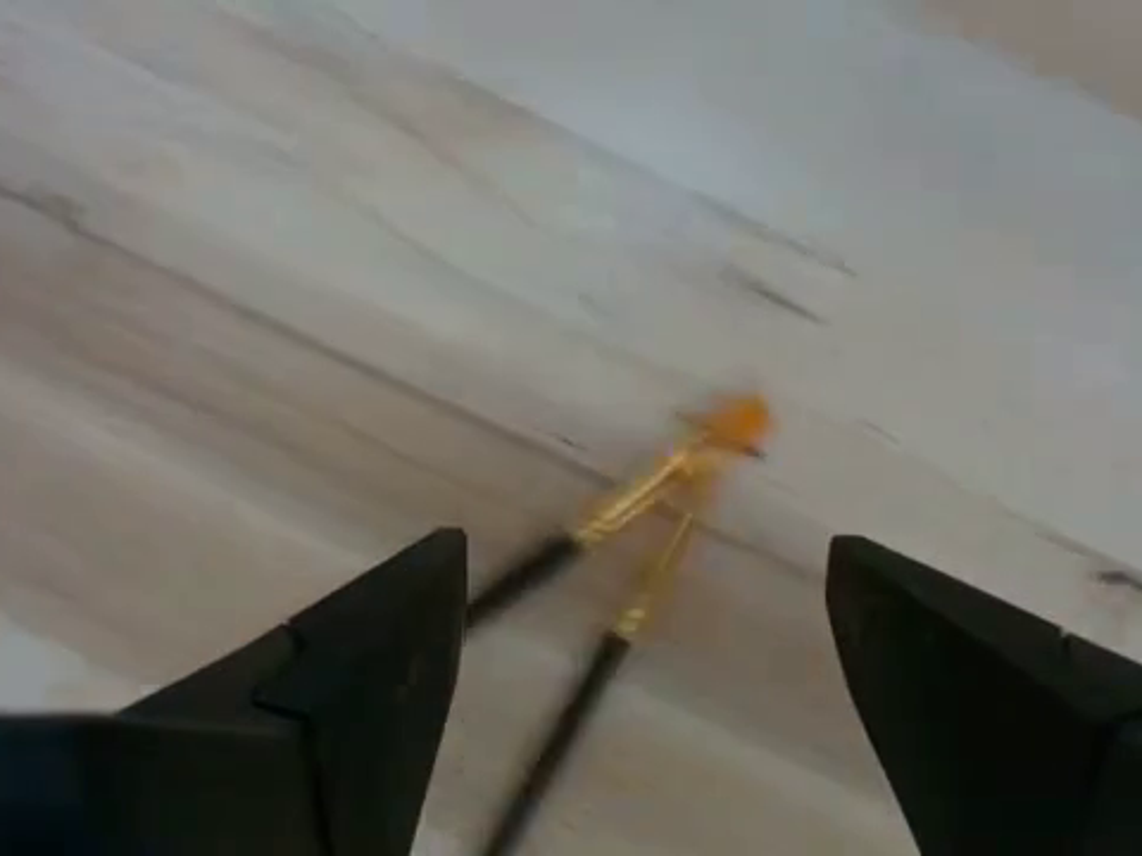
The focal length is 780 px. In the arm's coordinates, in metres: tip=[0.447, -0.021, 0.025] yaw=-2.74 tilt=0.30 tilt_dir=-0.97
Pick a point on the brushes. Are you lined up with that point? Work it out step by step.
Brushes: pixel (636, 612)
Going straight down, the gripper lands at: (648, 521)
Offset right in the picture ≈ -0.002 m
Offset up in the picture ≈ -0.017 m
Picture right, in the arm's axes = (cos(yaw), sin(yaw)) = (cos(-2.74), sin(-2.74)) = (-0.920, -0.391)
Picture up, in the arm's axes = (-sin(yaw), cos(yaw)) = (0.391, -0.920)
Move = offset right × picture right + offset up × picture up = -0.002 × (-0.920, -0.391) + (-0.017) × (0.391, -0.920) = (-0.005, 0.016) m
Target = tip + move = (0.447, -0.021) + (-0.005, 0.016) = (0.442, -0.005) m
Length of the move = √((-0.005)² + 0.016²) = 0.017 m
Lined up (within 0.02 m)? 0.017 < 0.02, so yes
